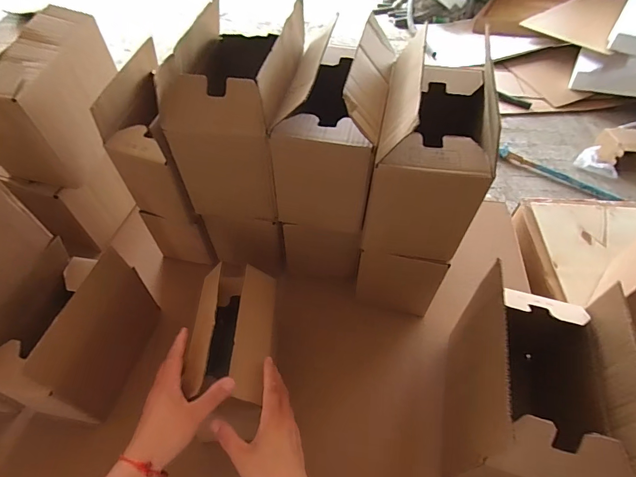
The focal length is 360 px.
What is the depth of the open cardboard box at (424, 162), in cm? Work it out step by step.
Edges: (483, 36), (440, 262)
True size ≈ 31.4 cm
Size in the image = √((483 - 440)² + (262 - 36)²) = 230 px
Distance = focal length × true size / size in the image = 360 × 31.4 / 230 = 49.1 cm
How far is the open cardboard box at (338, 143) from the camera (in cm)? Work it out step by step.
Edges: (372, 16), (332, 231)
True size ≈ 31.7 cm
Size in the image = √((372 - 332)² + (231 - 16)²) = 219 px
Distance = focal length × true size / size in the image = 360 × 31.7 / 219 = 52.1 cm
